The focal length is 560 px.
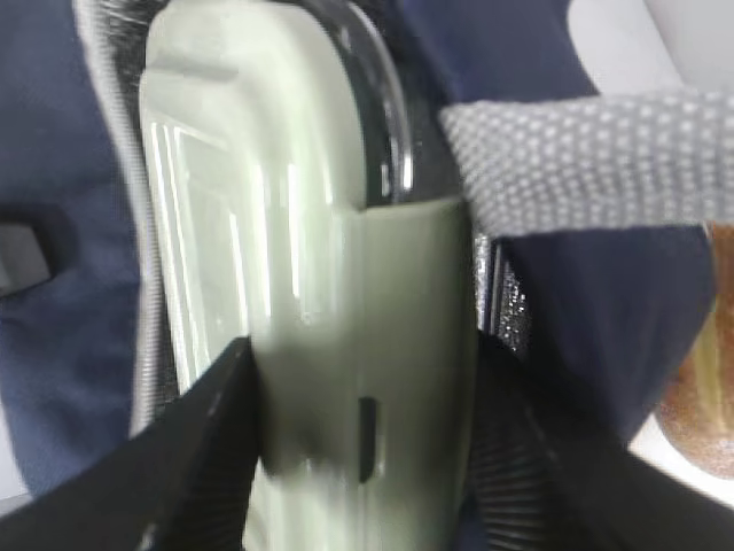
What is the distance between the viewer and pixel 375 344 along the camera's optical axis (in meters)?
0.086

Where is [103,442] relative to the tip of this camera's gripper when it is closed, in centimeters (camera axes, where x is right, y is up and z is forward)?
(-10.0, -4.6, 9.5)

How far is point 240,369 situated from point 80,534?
44 mm

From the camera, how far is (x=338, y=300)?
0.085 meters

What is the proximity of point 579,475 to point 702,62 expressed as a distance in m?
0.204

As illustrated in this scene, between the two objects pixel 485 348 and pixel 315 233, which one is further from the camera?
pixel 485 348

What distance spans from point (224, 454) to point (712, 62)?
22.1 centimetres

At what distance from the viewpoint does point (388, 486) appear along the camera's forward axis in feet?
0.310

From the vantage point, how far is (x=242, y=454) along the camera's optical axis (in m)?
0.102

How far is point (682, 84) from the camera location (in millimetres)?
224

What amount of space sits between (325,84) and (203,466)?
57mm

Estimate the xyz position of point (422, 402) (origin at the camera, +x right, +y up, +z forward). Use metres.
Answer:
(0.008, -0.024, 0.090)

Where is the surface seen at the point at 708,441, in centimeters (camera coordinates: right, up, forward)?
(10.4, -5.7, 17.4)

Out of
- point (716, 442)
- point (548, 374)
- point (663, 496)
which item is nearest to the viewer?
point (663, 496)

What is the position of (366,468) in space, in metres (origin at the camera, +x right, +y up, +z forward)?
(-0.001, -0.036, 0.094)

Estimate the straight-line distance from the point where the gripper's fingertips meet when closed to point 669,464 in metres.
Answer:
0.140

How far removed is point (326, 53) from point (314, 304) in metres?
0.038

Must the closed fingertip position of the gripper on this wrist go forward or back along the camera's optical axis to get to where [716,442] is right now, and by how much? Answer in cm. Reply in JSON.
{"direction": "forward", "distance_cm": 5.2}

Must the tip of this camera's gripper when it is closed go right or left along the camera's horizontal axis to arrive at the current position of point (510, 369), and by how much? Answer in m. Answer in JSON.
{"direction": "right", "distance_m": 0.026}

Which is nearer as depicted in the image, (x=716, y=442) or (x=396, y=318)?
(x=396, y=318)

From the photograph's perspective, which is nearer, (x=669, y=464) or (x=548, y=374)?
(x=548, y=374)

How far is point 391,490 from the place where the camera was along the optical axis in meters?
0.095

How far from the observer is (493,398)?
9.9cm

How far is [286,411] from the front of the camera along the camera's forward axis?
0.328ft

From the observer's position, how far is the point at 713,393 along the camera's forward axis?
0.547 feet

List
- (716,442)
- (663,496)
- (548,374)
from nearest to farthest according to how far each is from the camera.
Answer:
(663,496)
(548,374)
(716,442)
